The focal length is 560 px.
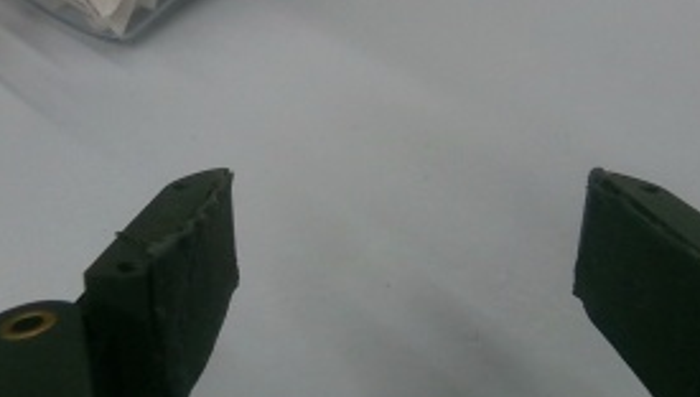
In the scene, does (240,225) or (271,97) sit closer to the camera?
(240,225)

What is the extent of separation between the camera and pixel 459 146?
0.162m

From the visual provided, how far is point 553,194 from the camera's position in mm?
152

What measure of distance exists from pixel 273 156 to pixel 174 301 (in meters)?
0.095

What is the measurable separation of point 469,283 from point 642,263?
6.2cm

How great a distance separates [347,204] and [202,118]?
0.056m

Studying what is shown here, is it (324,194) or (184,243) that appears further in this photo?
(324,194)

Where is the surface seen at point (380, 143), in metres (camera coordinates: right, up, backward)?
(0.009, 0.016, -0.163)

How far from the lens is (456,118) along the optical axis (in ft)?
0.550

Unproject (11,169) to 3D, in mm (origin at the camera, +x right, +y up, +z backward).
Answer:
(-100, 9, -164)

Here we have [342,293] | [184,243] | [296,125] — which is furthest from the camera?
[296,125]

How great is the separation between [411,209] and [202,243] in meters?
0.079

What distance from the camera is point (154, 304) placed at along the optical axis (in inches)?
2.62

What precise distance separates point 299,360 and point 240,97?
86mm

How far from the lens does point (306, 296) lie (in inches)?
5.46

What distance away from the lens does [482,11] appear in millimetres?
194

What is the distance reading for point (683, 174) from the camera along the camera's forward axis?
154mm

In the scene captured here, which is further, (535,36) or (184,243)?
(535,36)

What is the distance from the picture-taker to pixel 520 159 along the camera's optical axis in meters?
0.159

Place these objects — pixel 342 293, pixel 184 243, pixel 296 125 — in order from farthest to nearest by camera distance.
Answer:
pixel 296 125, pixel 342 293, pixel 184 243

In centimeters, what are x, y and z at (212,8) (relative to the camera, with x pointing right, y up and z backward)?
(-5.0, 7.0, -20.0)

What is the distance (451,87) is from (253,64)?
66 millimetres

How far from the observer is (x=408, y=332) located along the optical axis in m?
0.133
